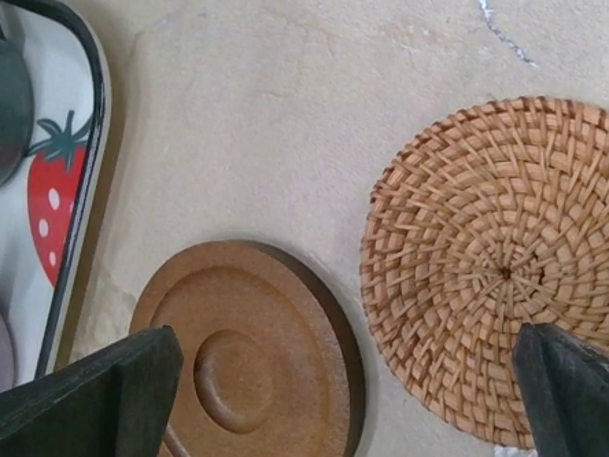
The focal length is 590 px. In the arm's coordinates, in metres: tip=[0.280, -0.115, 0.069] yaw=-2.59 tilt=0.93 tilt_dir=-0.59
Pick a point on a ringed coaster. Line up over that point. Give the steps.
Ringed coaster: pixel (247, 400)
Going straight down, the gripper lands at: (431, 315)
Offset right in the image: about -0.077 m
Offset up in the image: about -0.039 m
Image right, in the arm's axes = (cos(yaw), sin(yaw)) = (cos(-2.59), sin(-2.59)) = (-0.852, -0.524)
Image up, in the arm's axes = (-sin(yaw), cos(yaw)) = (0.524, -0.852)
Move = offset right * image right + offset up * image up = -0.077 * (-0.852, -0.524) + (-0.039) * (0.524, -0.852) = (0.045, 0.074) m
Target = tip + move = (0.280, -0.115) + (0.045, 0.074) = (0.325, -0.041) m
Length of the move = sqrt(0.045^2 + 0.074^2) = 0.087 m
Lined up to begin with (within 0.02 m)? 0.087 >= 0.02, so no
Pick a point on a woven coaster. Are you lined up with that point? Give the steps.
Woven coaster: pixel (538, 265)
Going straight down, the gripper lands at: (431, 315)
Offset right in the image: about 0.035 m
Offset up in the image: about 0.017 m
Image right, in the arm's axes = (cos(yaw), sin(yaw)) = (cos(-2.59), sin(-2.59)) = (-0.852, -0.524)
Image up, in the arm's axes = (-sin(yaw), cos(yaw)) = (0.524, -0.852)
Move = offset right * image right + offset up * image up = 0.035 * (-0.852, -0.524) + 0.017 * (0.524, -0.852) = (-0.021, -0.033) m
Target = tip + move = (0.280, -0.115) + (-0.021, -0.033) = (0.259, -0.148) m
Length of the move = sqrt((-0.021)^2 + (-0.033)^2) = 0.039 m
Lined up (within 0.02 m)? 0.039 >= 0.02, so no
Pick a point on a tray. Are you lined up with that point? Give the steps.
Tray: pixel (72, 194)
Going straight down, the gripper lands at: (431, 315)
Offset right in the image: about -0.178 m
Offset up in the image: about 0.043 m
Image right, in the arm's axes = (cos(yaw), sin(yaw)) = (cos(-2.59), sin(-2.59)) = (-0.852, -0.524)
Image up, in the arm's axes = (-sin(yaw), cos(yaw)) = (0.524, -0.852)
Move = offset right * image right + offset up * image up = -0.178 * (-0.852, -0.524) + 0.043 * (0.524, -0.852) = (0.174, 0.057) m
Target = tip + move = (0.280, -0.115) + (0.174, 0.057) = (0.454, -0.058) m
Length of the move = sqrt(0.174^2 + 0.057^2) = 0.183 m
Lined up (within 0.02 m)? 0.183 >= 0.02, so no
